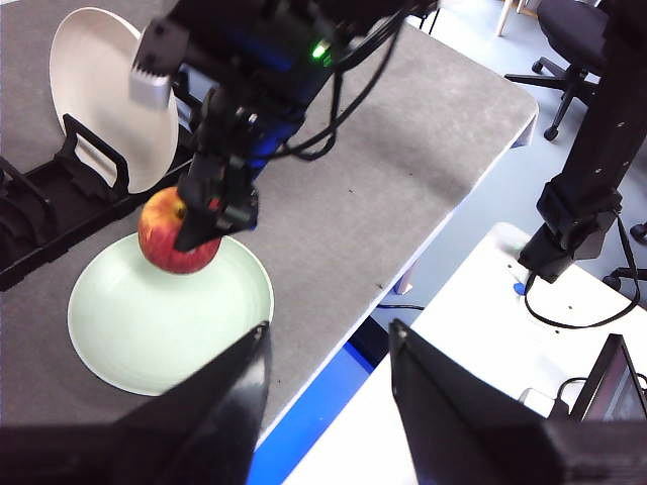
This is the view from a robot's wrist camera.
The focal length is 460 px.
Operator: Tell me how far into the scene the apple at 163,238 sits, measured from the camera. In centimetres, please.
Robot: 40.0 cm
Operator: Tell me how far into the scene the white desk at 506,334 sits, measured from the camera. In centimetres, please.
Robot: 56.6 cm
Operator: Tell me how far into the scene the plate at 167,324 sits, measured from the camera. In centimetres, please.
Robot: 48.6 cm
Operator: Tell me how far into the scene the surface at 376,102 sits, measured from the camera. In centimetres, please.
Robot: 80.5 cm
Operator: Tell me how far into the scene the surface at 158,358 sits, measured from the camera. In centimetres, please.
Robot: 46.3 cm
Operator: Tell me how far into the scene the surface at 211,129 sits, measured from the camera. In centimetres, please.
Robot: 32.8 cm
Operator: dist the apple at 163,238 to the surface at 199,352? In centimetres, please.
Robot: 13.9 cm
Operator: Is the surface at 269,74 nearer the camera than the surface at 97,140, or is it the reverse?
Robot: the surface at 269,74
